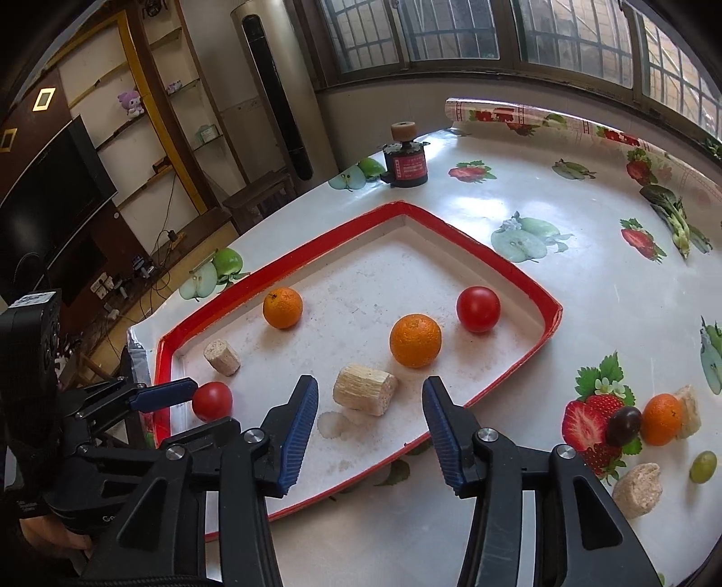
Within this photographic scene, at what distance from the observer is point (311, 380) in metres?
0.11

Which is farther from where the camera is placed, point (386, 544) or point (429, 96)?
point (429, 96)

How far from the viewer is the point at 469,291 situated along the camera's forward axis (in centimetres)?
18.3

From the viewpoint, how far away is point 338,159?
2006mm

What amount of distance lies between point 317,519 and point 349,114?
2091 mm

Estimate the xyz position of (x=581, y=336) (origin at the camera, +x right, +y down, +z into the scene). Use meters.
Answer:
(0.166, 0.019, 0.169)

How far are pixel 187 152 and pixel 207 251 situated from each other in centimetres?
73.7

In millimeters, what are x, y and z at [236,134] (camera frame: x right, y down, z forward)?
(-959, -1282, 1548)

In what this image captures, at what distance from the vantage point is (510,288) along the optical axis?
7.86 inches

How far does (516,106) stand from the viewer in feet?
1.14

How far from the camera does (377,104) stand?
1392 millimetres

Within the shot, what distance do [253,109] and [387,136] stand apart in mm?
1014

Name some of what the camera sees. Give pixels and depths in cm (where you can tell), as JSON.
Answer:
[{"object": "dark round grape", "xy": [624, 425]}, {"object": "small orange citrus fruit", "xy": [662, 418]}, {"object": "glossy white fruit-printed plastic tablecloth", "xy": [564, 203], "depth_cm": 27.6}]

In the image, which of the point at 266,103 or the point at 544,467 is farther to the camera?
the point at 266,103

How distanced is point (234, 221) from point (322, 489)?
5.558 ft

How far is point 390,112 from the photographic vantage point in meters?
1.38

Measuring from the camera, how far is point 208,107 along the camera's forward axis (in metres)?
1.25

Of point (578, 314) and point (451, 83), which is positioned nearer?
point (578, 314)
